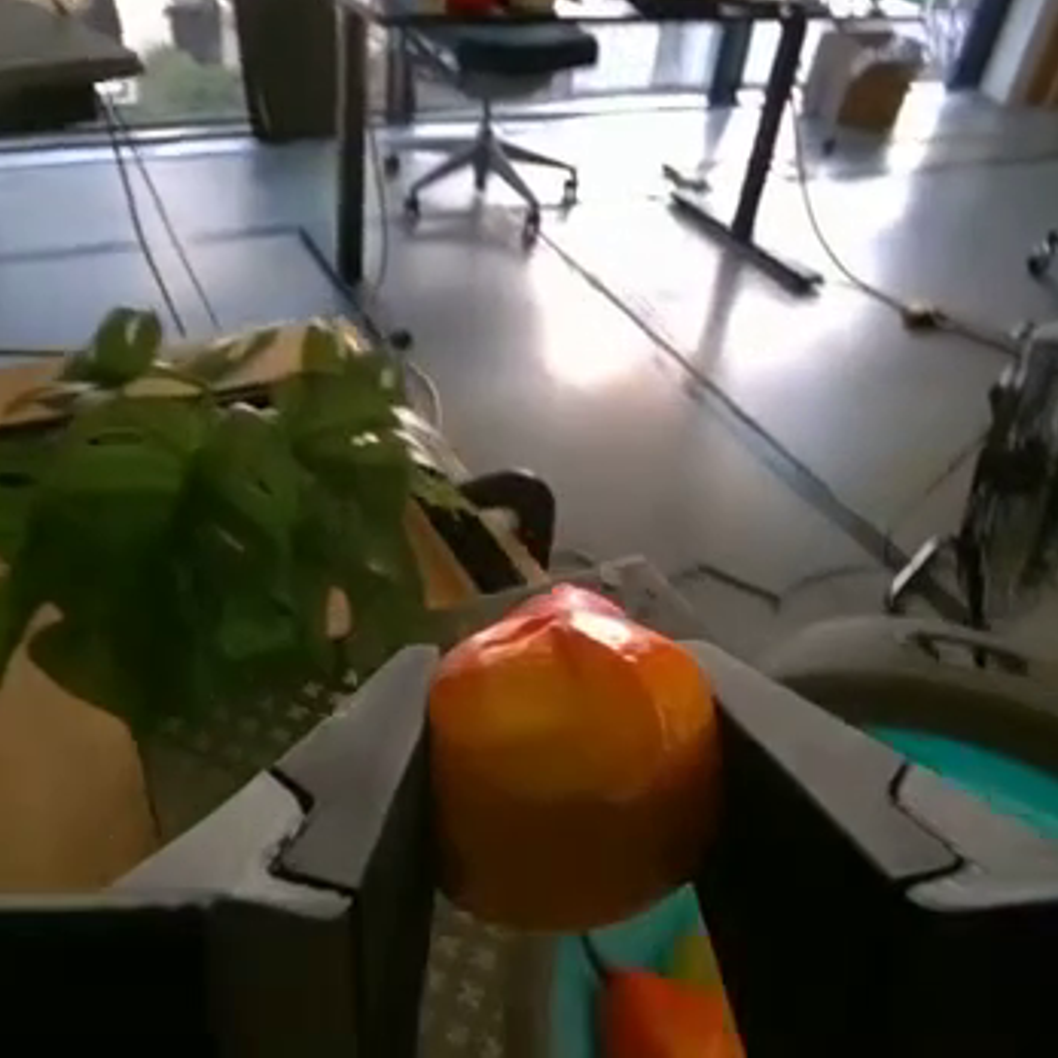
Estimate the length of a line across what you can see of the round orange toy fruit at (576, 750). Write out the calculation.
Actual size ≈ 3.1 cm
Opposite edges: (576, 589), (576, 931)
Size in pixels = 931 - 589 = 342 px
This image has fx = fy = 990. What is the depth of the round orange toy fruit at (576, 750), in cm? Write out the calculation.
Depth = focal length × actual size / size in pixels = 990 × 3.1 / 342 = 9.0 cm
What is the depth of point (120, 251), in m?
2.763
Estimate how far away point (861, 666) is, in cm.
26.5
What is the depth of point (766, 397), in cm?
245.4
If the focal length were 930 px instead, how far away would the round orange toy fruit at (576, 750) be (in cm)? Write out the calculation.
Depth = focal length × actual size / size in pixels = 930 × 3.1 / 342 = 8.4 cm
